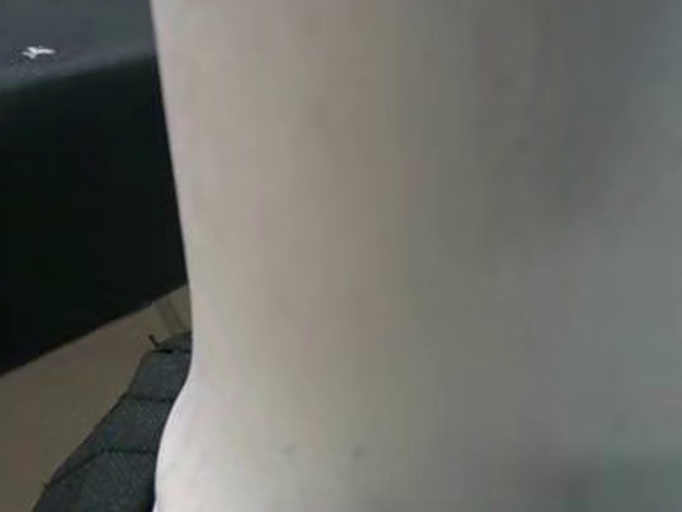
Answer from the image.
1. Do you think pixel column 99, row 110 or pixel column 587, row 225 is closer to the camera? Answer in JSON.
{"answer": "pixel column 587, row 225"}
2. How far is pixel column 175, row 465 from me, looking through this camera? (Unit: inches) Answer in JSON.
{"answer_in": 2.5}
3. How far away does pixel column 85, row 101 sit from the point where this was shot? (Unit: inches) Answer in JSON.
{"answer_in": 8.9}
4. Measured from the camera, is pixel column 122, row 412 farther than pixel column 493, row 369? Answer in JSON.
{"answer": true}
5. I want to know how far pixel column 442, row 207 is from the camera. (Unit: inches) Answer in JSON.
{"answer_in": 2.0}
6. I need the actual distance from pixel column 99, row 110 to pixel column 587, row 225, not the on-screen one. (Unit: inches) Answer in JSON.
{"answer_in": 8.2}
